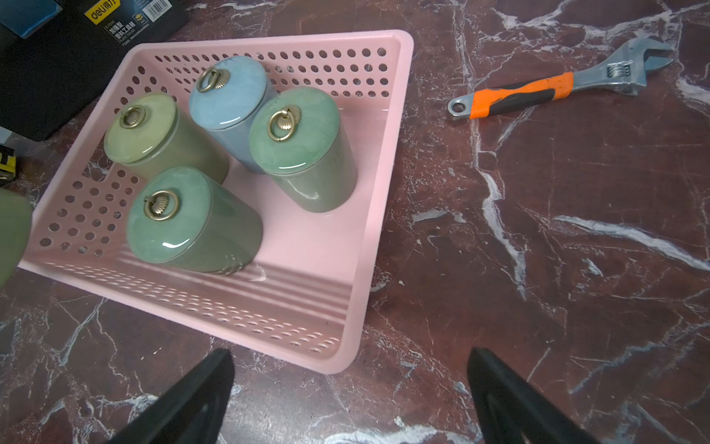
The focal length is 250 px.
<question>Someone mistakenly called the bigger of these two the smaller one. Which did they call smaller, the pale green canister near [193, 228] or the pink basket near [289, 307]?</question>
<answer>the pink basket</answer>
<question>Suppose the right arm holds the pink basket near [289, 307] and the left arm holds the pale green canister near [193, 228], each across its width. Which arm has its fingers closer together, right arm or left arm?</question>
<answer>left arm</answer>
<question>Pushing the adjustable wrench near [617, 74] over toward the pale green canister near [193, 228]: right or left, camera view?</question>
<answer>left</answer>
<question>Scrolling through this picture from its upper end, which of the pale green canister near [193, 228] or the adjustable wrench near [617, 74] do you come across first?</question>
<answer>the adjustable wrench</answer>
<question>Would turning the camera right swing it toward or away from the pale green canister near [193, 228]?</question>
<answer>away from</answer>
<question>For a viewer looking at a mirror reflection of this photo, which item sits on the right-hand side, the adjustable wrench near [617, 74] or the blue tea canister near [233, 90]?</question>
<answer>the blue tea canister</answer>
